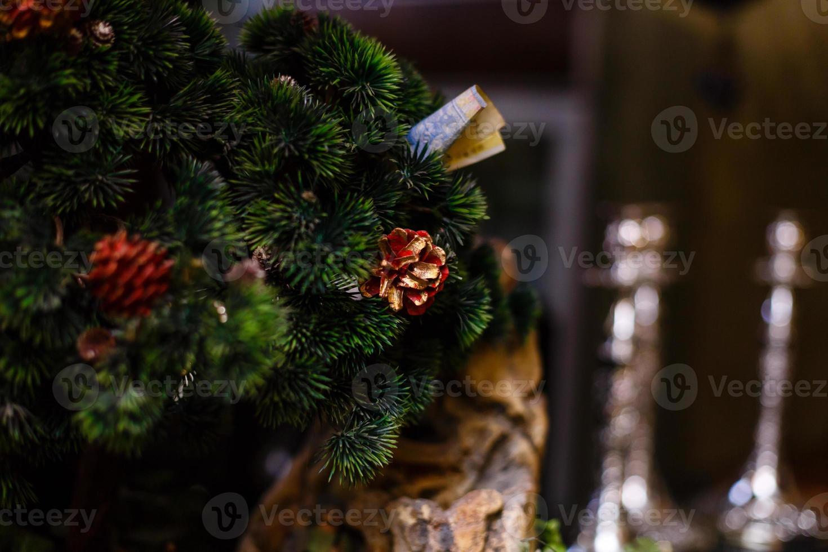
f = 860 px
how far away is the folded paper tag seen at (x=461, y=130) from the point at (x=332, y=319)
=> 14.6 centimeters
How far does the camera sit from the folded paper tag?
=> 54.1 centimeters
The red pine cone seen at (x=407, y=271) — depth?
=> 50.2 centimeters
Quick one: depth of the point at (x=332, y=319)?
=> 49.9 centimeters
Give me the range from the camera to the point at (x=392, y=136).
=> 52.3 centimeters
